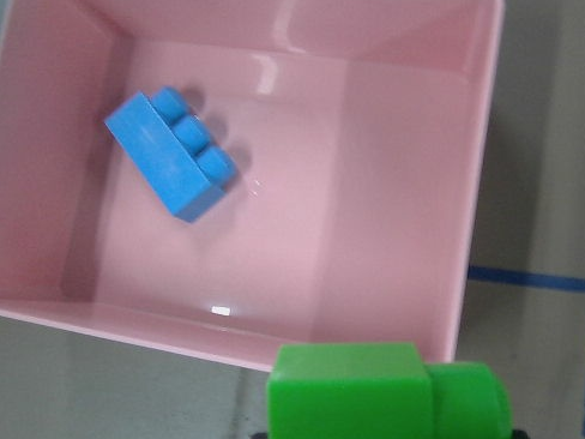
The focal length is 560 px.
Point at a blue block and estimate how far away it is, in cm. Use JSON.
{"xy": [169, 144], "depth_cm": 41.3}
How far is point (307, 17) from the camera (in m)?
0.389
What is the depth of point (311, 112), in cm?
43.8
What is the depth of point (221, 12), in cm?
40.3
